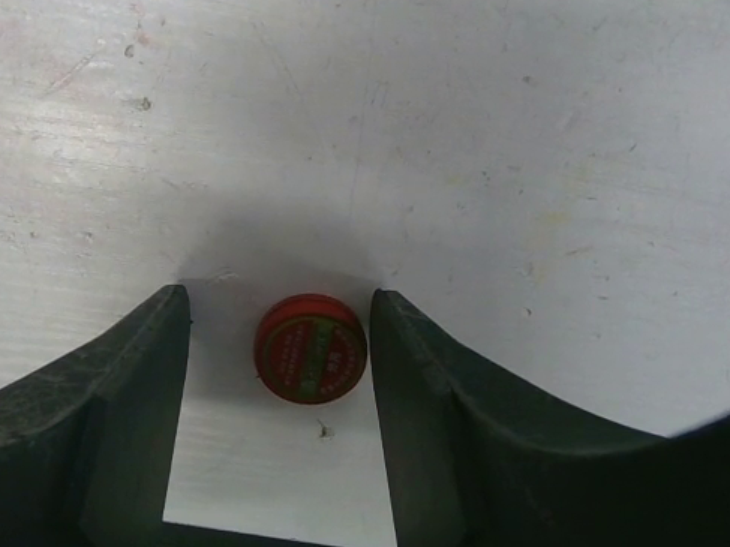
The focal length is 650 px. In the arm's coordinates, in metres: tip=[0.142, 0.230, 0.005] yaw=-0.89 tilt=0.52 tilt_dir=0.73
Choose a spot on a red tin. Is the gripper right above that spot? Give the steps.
Red tin: at (311, 348)
Spot straight below the gripper: (277, 302)
Offset right in the image ≈ 0.009 m
Offset up in the image ≈ -0.008 m
Image right, in the arm's axes = (cos(yaw), sin(yaw)) = (cos(-0.89), sin(-0.89)) = (0.629, -0.777)
Image up, in the arm's axes = (-sin(yaw), cos(yaw)) = (0.777, 0.629)
Move = offset right * image right + offset up * image up = 0.009 * (0.629, -0.777) + (-0.008) * (0.777, 0.629) = (-0.001, -0.012) m
Target = tip + move = (0.142, 0.230) + (-0.001, -0.012) = (0.141, 0.218) m
Length of the move = sqrt((-0.001)^2 + (-0.012)^2) = 0.012 m
Lined up (within 0.02 m)? 0.012 < 0.02, so yes
